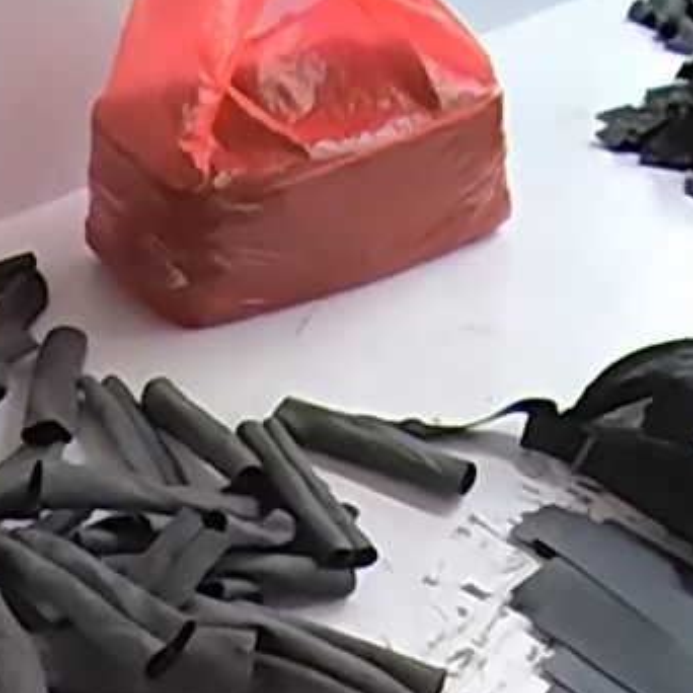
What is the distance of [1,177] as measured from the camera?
1040 mm

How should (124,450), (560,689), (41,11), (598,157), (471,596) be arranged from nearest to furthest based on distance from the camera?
1. (560,689)
2. (471,596)
3. (124,450)
4. (41,11)
5. (598,157)

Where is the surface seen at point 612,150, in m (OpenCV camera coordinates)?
(0.296, -0.217, 1.300)

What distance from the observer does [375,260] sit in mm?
1007

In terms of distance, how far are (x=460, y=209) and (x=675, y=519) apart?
1.445 feet

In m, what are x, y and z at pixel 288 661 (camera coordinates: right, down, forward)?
(-0.030, 0.164, 0.603)

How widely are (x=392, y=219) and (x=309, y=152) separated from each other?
0.127m

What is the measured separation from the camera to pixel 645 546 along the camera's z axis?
74.7 centimetres

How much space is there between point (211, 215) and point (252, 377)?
0.212m

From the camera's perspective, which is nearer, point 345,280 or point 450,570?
point 450,570

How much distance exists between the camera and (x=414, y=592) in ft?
2.348

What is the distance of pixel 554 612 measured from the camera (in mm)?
700

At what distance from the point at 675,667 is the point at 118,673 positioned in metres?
0.314

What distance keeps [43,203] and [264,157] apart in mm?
246

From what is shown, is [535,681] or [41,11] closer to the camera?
[535,681]

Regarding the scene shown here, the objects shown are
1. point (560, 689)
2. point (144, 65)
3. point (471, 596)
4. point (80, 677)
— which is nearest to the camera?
point (80, 677)

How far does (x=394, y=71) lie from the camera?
99.3 cm

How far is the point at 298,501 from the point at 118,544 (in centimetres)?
12.1

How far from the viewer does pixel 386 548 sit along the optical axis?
2.426ft

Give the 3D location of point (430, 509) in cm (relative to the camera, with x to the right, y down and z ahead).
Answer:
(5.7, 11.0, 78.1)

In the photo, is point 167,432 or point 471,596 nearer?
point 471,596

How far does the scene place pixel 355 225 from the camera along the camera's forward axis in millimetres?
984

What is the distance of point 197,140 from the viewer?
34.90 inches
